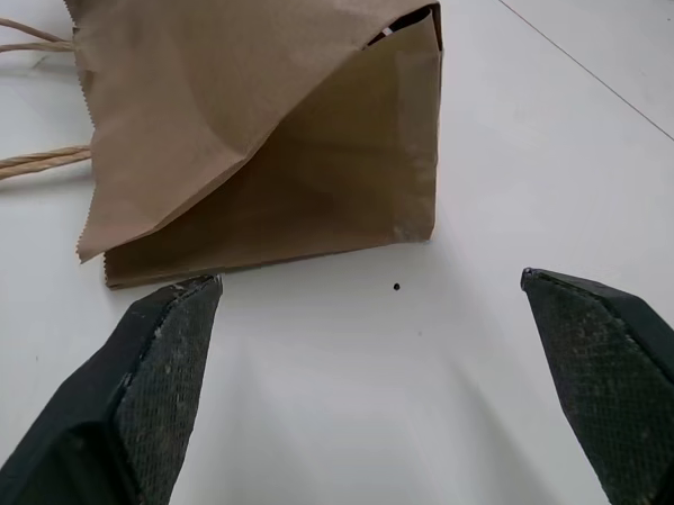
Can you tell how far the spot at (317, 399) is from the camera in cm? Return JSON.
Answer:
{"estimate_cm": 14.5}
Can you tell how far the spot at (253, 241) is from the camera in cm? Return JSON.
Answer:
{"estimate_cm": 17.5}
Can you tell how far the spot at (132, 215) is from the camera in cm? Return JSON.
Answer:
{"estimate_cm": 15.2}
Can you tell how far the spot at (639, 481) is from the camera in cm? Return JSON.
Answer:
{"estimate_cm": 6.7}
Can you tell how far the spot at (257, 348) is from the camera in cm? Return JSON.
Answer:
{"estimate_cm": 15.2}
Can you tell how far the spot at (190, 411) is from the camera in cm? Return JSON.
Answer:
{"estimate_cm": 8.3}
